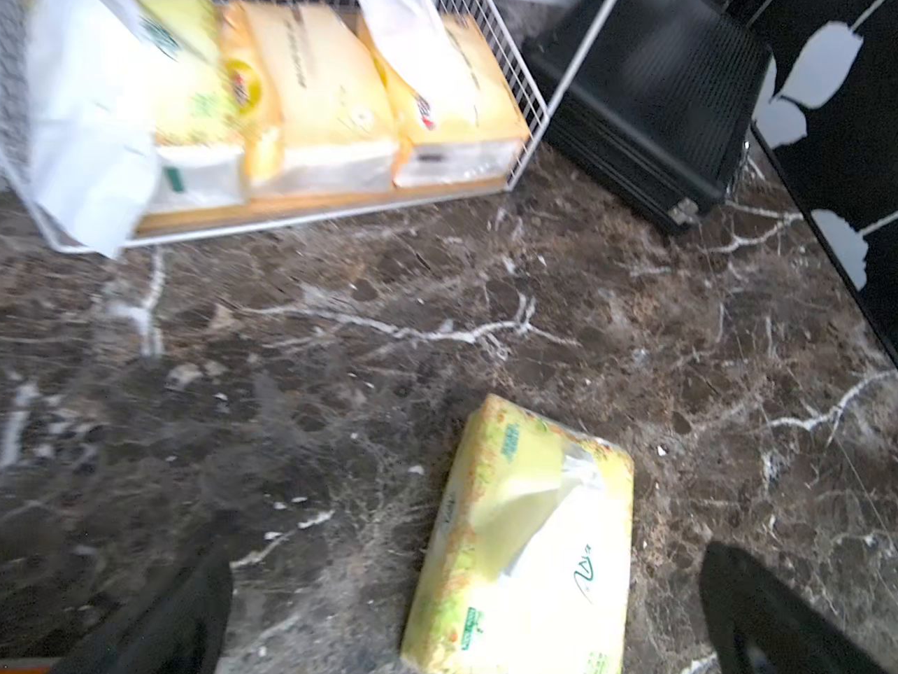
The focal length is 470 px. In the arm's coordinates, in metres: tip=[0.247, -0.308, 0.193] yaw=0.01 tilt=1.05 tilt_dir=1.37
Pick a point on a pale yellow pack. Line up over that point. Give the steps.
Pale yellow pack: at (516, 625)
Where the gripper would land: (352, 590)
Offset right in the picture ≈ 0.065 m
Offset up in the picture ≈ -0.014 m
Picture right, in the arm's axes = (cos(yaw), sin(yaw)) = (cos(0.01), sin(0.01)) = (1.000, 0.010)
Picture up, in the arm's axes = (-sin(yaw), cos(yaw)) = (-0.010, 1.000)
Move = offset right × picture right + offset up × picture up = 0.065 × (1.000, 0.010) + (-0.014) × (-0.010, 1.000) = (0.065, -0.013) m
New position = tip + move = (0.247, -0.308) + (0.065, -0.013) = (0.312, -0.321) m
Length of the move = √(0.065² + (-0.013)²) = 0.066 m
Lined up before moving (within 0.02 m)? 0.066 ≥ 0.02, so no
